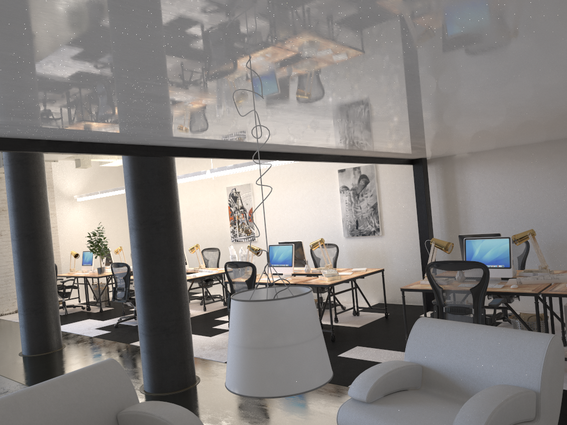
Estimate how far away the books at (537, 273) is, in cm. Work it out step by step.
Edge pixels: (516, 273), (553, 272)
Physical size ≈ 39.9 cm
Size in the image = √((553 - 516)² + (273 - 272)²) = 37 px
Focal length ≈ 490 px
Distance from the camera = focal length × physical size / size in the image = 490 × 39.9 / 37 = 528.4 cm
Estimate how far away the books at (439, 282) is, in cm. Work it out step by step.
Edge pixels: (421, 280), (456, 281)
Physical size ≈ 38.8 cm
Size in the image = √((456 - 421)² + (281 - 280)²) = 35 px
Distance from the camera = focal length × physical size / size in the image = 490 × 38.8 / 35 = 543.2 cm
